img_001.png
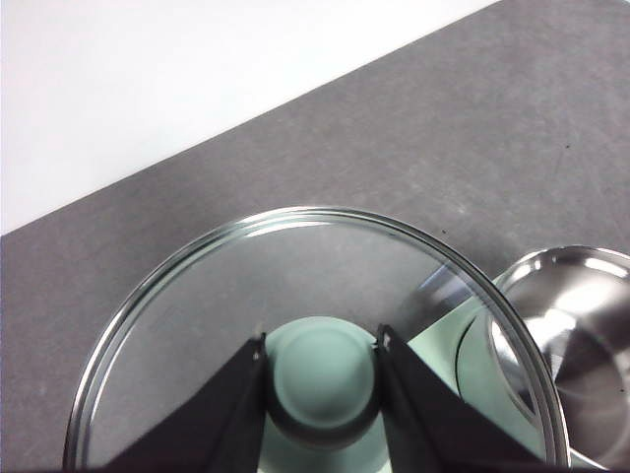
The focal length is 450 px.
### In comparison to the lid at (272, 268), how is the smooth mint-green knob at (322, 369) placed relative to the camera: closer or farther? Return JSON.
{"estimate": "closer"}

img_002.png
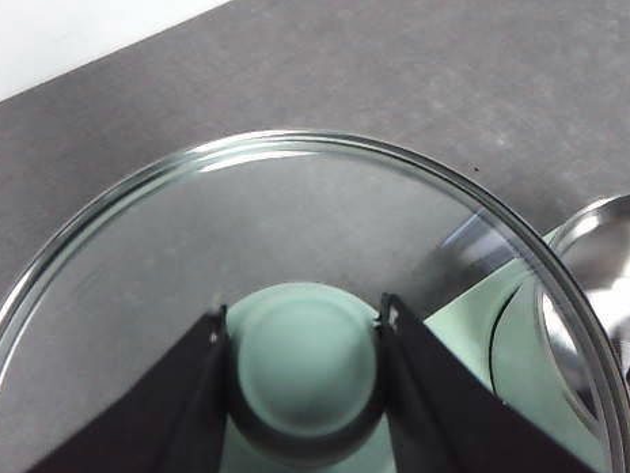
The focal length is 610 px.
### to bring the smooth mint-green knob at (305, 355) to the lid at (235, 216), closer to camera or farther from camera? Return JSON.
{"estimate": "farther"}

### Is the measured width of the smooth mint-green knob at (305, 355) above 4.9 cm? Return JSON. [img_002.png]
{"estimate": false}

